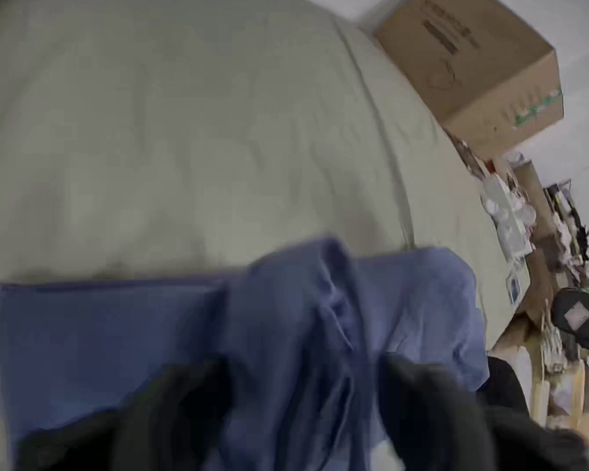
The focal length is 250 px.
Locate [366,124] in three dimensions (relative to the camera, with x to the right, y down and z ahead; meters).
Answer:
(0.107, -0.169, 0.345)

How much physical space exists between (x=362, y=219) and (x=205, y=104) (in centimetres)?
19.4

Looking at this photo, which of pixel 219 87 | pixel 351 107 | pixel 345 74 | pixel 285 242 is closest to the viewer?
pixel 285 242

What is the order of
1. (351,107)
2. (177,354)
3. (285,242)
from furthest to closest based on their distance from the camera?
(351,107), (285,242), (177,354)

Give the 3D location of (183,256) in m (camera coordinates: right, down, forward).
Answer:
(-0.071, 0.013, 0.149)

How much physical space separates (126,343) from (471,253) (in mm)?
513

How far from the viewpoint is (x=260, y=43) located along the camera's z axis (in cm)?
31.1

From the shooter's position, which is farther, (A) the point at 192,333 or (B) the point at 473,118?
(B) the point at 473,118

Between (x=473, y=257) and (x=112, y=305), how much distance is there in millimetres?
520

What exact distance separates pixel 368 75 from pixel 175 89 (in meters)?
0.45

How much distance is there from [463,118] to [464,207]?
0.40m

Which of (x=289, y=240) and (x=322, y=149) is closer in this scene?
(x=289, y=240)

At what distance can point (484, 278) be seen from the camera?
15.70 inches

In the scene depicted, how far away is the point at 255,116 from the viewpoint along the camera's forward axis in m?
0.23

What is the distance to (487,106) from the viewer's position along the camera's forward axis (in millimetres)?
563

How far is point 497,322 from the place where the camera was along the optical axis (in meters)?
0.38

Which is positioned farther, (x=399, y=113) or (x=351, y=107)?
(x=399, y=113)

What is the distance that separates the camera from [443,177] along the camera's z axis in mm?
447

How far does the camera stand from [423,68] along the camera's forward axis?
68.1 cm

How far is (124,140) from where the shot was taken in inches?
6.17

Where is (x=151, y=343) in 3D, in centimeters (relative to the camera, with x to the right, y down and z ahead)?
(-6.4, 4.7, 9.2)

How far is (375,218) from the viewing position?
262mm

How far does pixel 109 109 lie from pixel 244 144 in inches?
5.08
